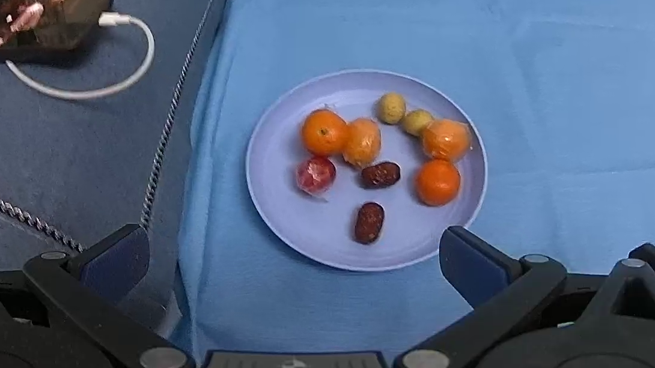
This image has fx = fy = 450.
- Sorting the red fruit at (x=315, y=174) and the black phone at (x=38, y=24) by pixel row counted from the top, smallest first, which ends up first in the list: the black phone at (x=38, y=24) or the red fruit at (x=315, y=174)?
- The black phone
- Which thirds line could the black phone at (x=38, y=24) reach without crossing the centre of the frame: right or left?
- Left
- If the photo were cut vertically halfway between the black phone at (x=38, y=24) and the red fruit at (x=315, y=174), would the black phone at (x=38, y=24) be on the right or left piece?
- Left
- Taking the top-left corner as the origin, which would have the minimum y pixel coordinate, the red fruit at (x=315, y=174) or the black phone at (x=38, y=24)?
- The black phone
